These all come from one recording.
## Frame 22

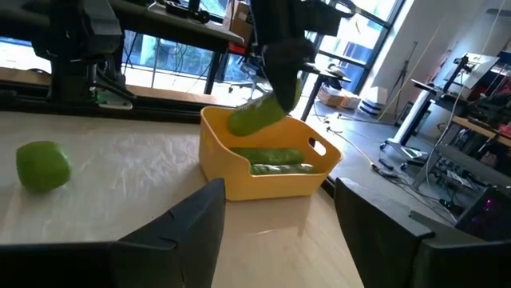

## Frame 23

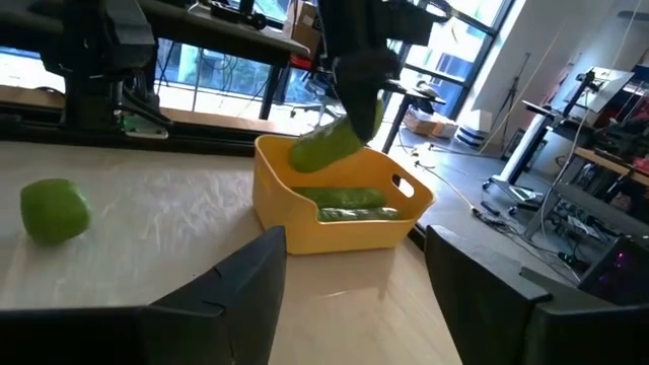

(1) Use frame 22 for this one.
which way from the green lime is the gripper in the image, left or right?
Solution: right
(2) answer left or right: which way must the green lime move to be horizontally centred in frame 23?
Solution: right
